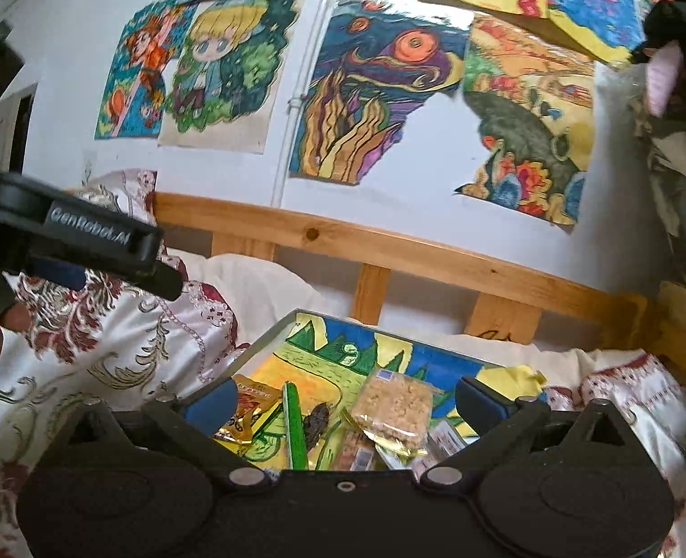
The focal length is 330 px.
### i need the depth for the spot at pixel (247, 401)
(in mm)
334 millimeters.

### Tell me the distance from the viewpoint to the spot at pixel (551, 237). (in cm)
50.8 centimeters.

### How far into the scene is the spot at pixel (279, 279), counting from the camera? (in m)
0.510 meters.

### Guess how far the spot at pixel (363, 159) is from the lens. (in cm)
54.1 centimeters.

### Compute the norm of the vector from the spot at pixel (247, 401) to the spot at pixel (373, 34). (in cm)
60.7 centimeters.

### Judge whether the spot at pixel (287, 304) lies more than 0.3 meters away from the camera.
Yes.

